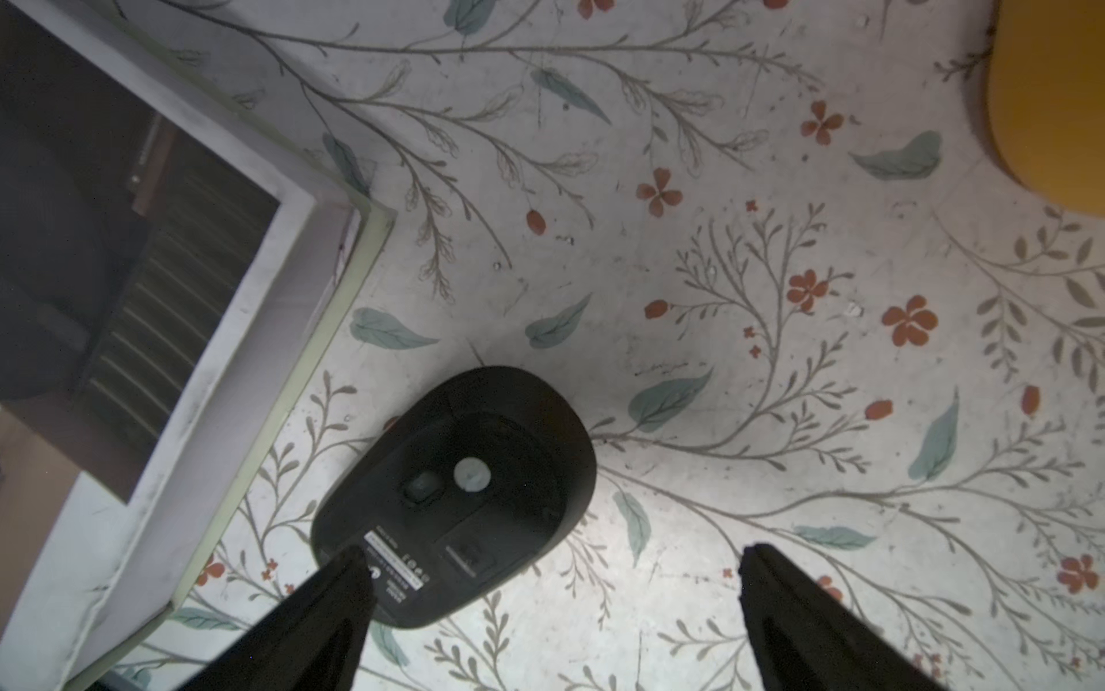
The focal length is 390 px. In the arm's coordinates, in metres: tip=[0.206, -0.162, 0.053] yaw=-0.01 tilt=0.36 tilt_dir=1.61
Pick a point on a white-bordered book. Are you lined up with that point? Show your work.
White-bordered book: pixel (252, 335)
Where the gripper would land: (552, 529)
Offset right in the image ≈ -0.078 m
Offset up in the image ≈ 0.052 m
Image right, in the arm's axes = (cos(yaw), sin(yaw)) = (cos(-0.01), sin(-0.01)) = (1.000, -0.010)
Image up, in the arm's axes = (-sin(yaw), cos(yaw)) = (0.010, 1.000)
Move = offset right · image right + offset up · image up = -0.078 · (1.000, -0.010) + 0.052 · (0.010, 1.000) = (-0.077, 0.053) m
Goal = tip + move = (0.206, -0.162) + (-0.077, 0.053) = (0.129, -0.109) m
Distance to move = √((-0.077)² + 0.053²) = 0.093 m
Lined up (within 0.02 m)? 0.093 ≥ 0.02, so no
